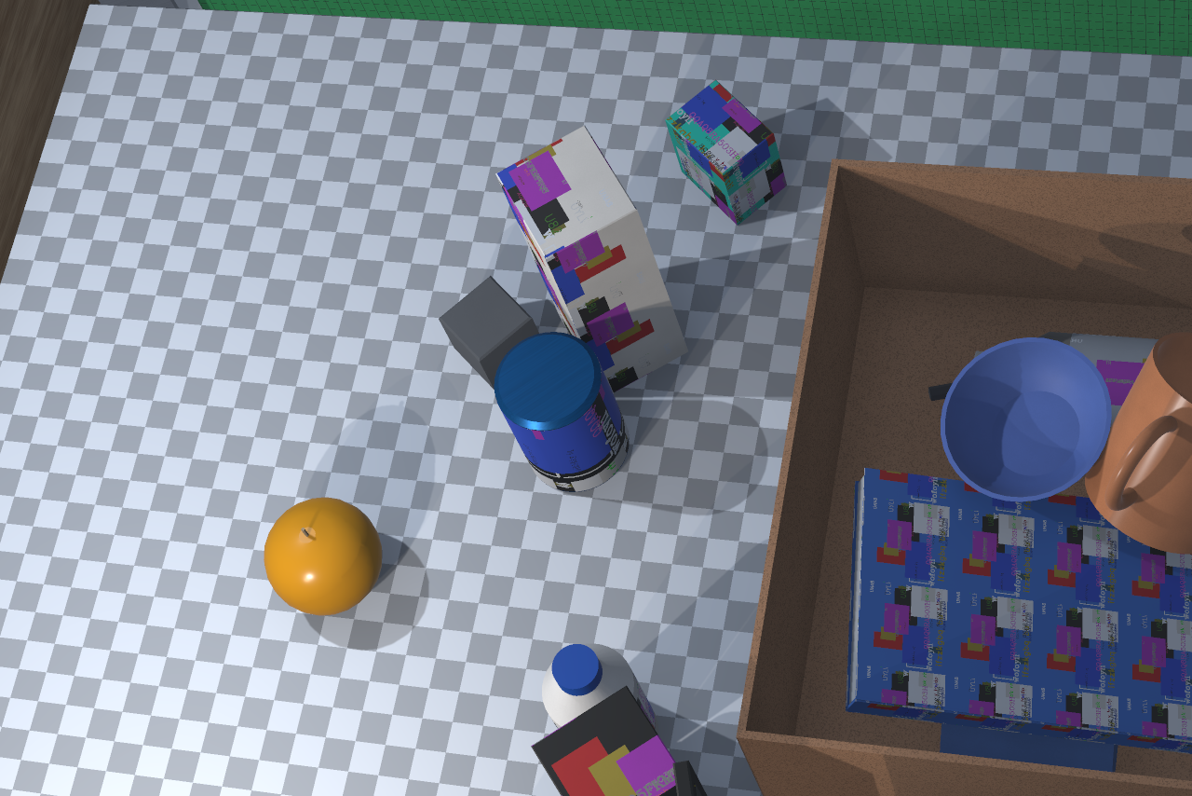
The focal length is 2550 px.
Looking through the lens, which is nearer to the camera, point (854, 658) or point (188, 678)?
point (854, 658)

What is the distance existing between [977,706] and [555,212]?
0.42 m

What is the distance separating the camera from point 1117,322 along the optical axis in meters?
1.77

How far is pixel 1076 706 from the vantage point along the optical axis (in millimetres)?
1552

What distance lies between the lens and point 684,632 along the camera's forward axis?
5.685ft

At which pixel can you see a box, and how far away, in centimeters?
(726, 152), 180.8 centimeters

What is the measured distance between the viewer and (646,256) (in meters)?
1.70

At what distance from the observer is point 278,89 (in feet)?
6.57

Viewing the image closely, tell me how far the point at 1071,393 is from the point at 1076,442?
32 millimetres

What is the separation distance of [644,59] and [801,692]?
529mm

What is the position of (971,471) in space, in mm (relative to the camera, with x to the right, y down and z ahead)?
(235, 46, 1597)

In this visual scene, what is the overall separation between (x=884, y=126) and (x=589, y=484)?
35.2 centimetres

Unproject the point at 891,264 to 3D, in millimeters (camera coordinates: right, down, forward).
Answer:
(207, -93, 1781)

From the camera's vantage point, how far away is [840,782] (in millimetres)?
1557

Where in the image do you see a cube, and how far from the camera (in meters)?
[487, 327], 1.812 meters

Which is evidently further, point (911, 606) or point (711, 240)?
point (711, 240)

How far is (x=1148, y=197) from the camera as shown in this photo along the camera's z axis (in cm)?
163.7

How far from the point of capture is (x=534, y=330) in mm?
1823

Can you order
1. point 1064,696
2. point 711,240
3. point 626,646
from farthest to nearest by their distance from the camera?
point 711,240 > point 626,646 > point 1064,696
